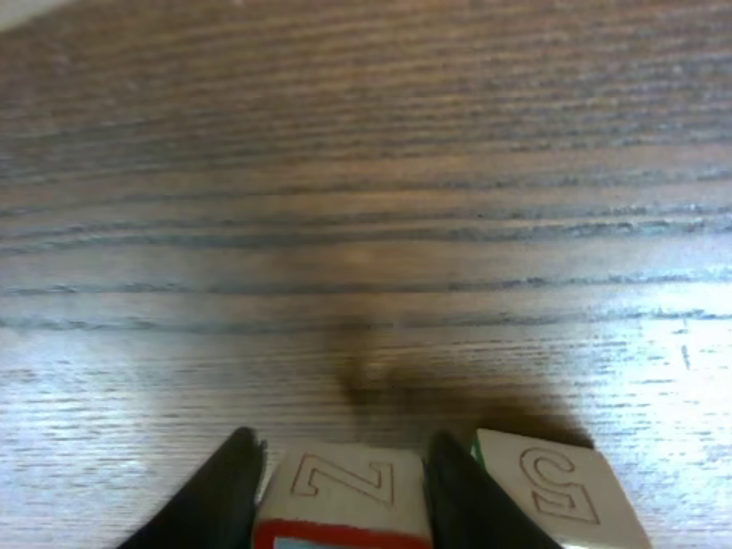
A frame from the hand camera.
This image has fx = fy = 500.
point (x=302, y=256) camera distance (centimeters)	11
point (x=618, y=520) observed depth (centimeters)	10
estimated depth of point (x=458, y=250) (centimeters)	10
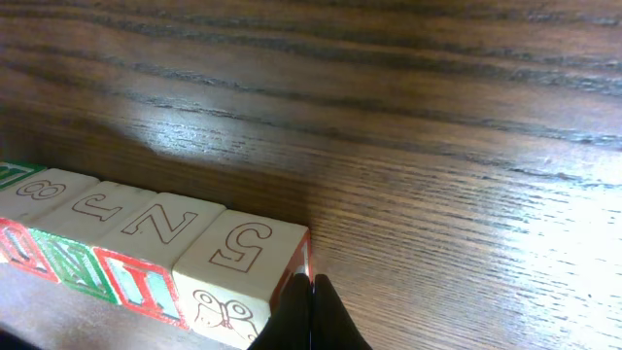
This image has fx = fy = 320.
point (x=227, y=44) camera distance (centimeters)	8
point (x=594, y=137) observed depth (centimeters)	6
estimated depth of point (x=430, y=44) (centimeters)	6
